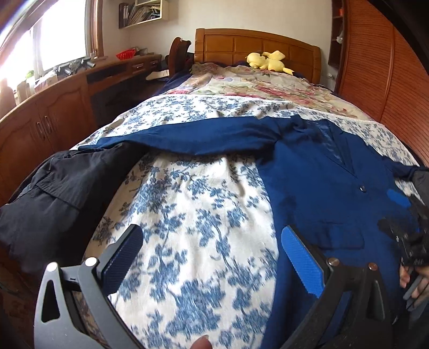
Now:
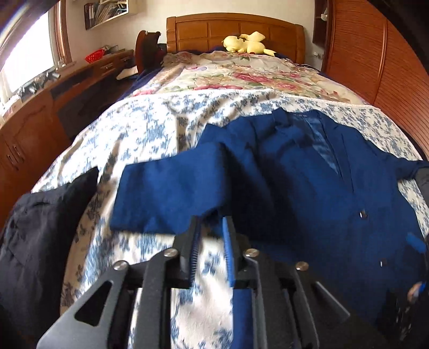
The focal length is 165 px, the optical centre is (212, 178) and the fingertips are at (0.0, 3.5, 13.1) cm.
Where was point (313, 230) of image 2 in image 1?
[324, 189]
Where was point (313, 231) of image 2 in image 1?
[324, 190]
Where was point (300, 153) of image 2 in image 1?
[312, 145]
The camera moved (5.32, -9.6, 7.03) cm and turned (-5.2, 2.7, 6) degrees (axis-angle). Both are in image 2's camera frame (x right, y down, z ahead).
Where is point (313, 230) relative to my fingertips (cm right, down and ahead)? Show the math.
Match in image 1: (324, 189)
Lens distortion: too large to triangulate
Depth by eye ~ 18.8 cm
Right of the camera ~ 13.9 cm
Down from the camera ~ 7.1 cm
From the fingertips = (right, down, depth) - fingertips = (13.9, 7.1, 18.8) - (0.0, 3.5, 13.1) = (13.9, 3.6, 5.7) cm
Between the fingers? no
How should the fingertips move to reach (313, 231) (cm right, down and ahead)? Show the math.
Match in image 1: (324, 190)
Lens distortion: too large to triangulate
Depth by eye ~ 18.7 cm
Right of the camera ~ 13.8 cm
Down from the camera ~ 7.2 cm
From the fingertips = (right, down, depth) - fingertips = (13.8, 7.2, 18.7) - (0.0, 3.5, 13.1) = (13.8, 3.7, 5.6) cm
Between the fingers? no
